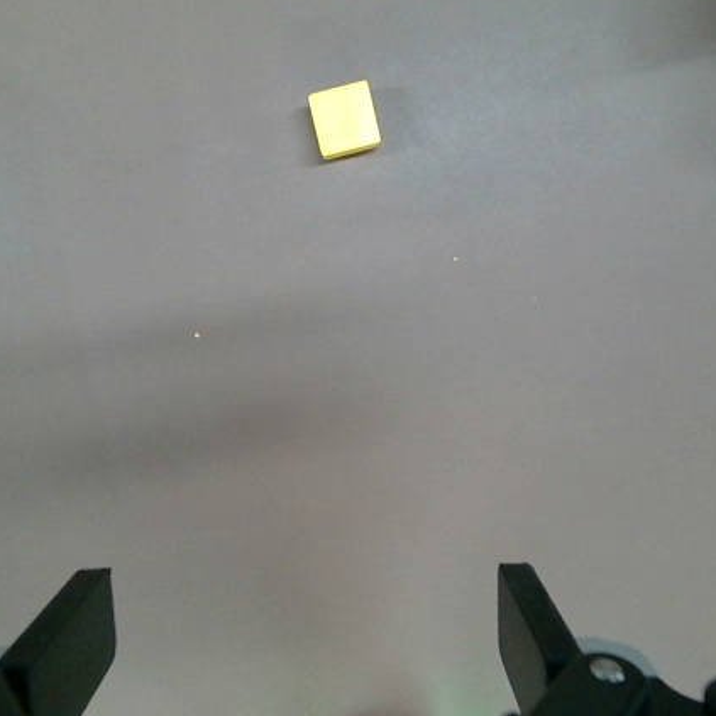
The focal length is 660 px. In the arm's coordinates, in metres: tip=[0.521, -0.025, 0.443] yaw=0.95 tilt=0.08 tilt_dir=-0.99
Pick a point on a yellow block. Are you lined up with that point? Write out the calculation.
Yellow block: at (344, 119)
Where the gripper would land: (346, 314)
Error right in the image ≈ 0.002 m
Error up in the image ≈ 0.165 m
Image right, in the arm's axes = (cos(yaw), sin(yaw)) = (cos(0.95), sin(0.95)) = (0.582, 0.813)
Image up, in the arm's axes = (-sin(yaw), cos(yaw)) = (-0.813, 0.582)
Move = error right × image right + error up × image up = 0.002 × (0.582, 0.813) + 0.165 × (-0.813, 0.582) = (-0.133, 0.098) m
Goal = tip + move = (0.521, -0.025) + (-0.133, 0.098) = (0.388, 0.073) m
Distance to move = √((-0.133)² + 0.098²) = 0.165 m
Lined up (within 0.02 m)? 0.165 ≥ 0.02, so no
